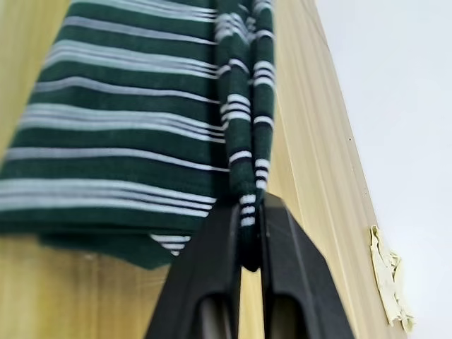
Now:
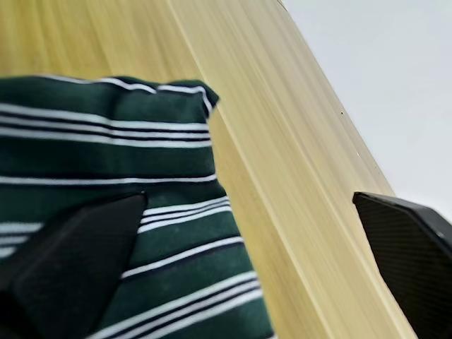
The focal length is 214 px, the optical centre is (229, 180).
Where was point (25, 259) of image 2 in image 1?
on the gripper
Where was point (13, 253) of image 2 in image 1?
on the gripper
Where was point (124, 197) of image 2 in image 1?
on the gripper
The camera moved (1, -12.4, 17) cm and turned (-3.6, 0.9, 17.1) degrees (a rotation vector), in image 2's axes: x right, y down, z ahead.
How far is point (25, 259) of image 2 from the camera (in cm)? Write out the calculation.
In image 1: it moves with the camera, so can't triangulate
Estimated depth ~ 4.8 cm
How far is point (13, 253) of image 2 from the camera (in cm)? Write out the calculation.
In image 1: it moves with the camera, so can't triangulate
Estimated depth ~ 5.0 cm
